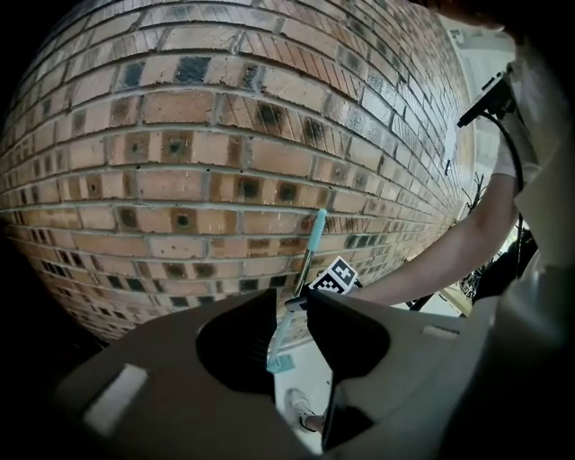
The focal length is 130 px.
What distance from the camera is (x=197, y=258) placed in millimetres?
242

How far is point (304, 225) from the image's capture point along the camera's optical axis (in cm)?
30.0

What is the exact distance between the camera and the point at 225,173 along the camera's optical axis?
0.638ft

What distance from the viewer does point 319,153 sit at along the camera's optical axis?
0.23 metres

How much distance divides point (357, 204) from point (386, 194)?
0.446ft

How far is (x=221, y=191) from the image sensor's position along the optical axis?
20.5 cm

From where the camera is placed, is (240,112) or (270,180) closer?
(240,112)

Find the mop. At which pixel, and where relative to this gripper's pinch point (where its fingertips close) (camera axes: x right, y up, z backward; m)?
[305, 260], offset (0.033, -0.032, -0.217)

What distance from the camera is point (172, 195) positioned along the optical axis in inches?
6.88

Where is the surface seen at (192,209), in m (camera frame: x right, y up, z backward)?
(-0.163, 0.028, -0.199)

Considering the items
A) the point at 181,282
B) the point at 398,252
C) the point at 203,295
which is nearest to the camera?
the point at 181,282

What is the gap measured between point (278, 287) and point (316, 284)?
14.0 centimetres

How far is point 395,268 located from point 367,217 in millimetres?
744

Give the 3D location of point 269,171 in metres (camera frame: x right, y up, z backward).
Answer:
(-0.034, 0.094, -0.217)

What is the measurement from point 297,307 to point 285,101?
45.7cm

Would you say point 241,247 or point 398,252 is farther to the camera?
point 398,252

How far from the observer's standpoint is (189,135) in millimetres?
146

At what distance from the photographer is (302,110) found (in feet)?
0.60
